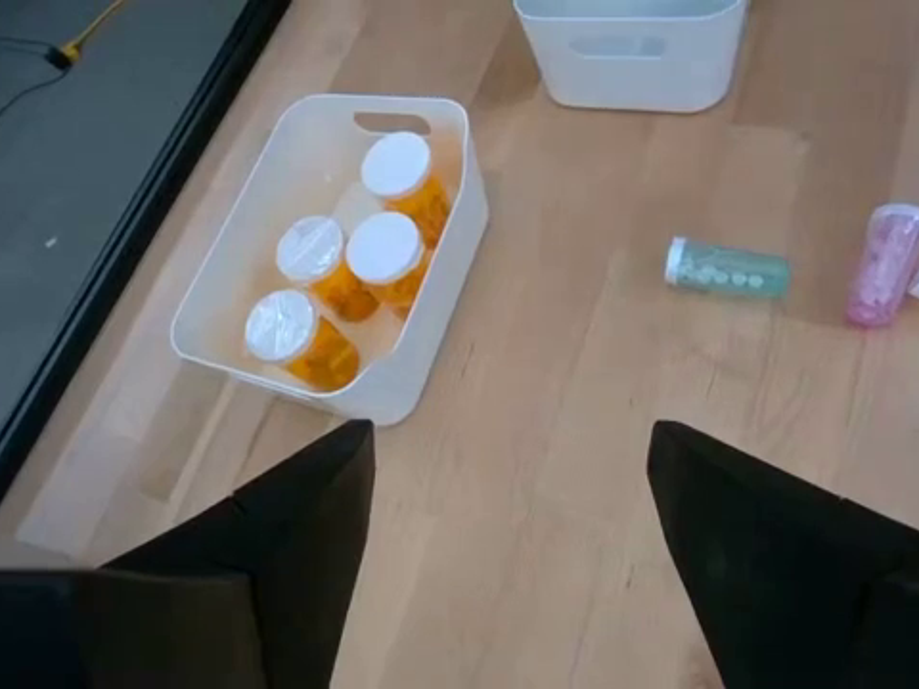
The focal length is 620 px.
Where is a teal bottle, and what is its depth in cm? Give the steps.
Position in the image: (711, 268)
Opposite edges: (666, 258), (788, 283)
Span in pixels = √((788 − 666)² + (283 − 258)²) = 125 px
Actual span ≈ 6.7 cm
Distance = focal length × actual span ÷ span in pixels = 620 × 6.7 ÷ 125 = 33.2 cm
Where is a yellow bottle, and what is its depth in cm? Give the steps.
Position in the image: (401, 180)
Opposite edges: (375, 143), (449, 217)
Span in pixels = √((449 − 375)² + (217 − 143)²) = 105 px
Actual span ≈ 6.6 cm
Distance = focal length × actual span ÷ span in pixels = 620 × 6.6 ÷ 105 = 39.0 cm
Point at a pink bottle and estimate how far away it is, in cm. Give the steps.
Position in the image: (898, 228)
Opposite edges: (861, 324), (908, 204)
Span in pixels = √((908 − 861)² + (324 − 204)²) = 129 px
Actual span ≈ 6.8 cm
Distance = focal length × actual span ÷ span in pixels = 620 × 6.8 ÷ 129 = 32.7 cm
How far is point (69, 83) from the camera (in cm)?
238.0
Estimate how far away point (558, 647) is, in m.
0.315
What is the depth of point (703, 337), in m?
0.358
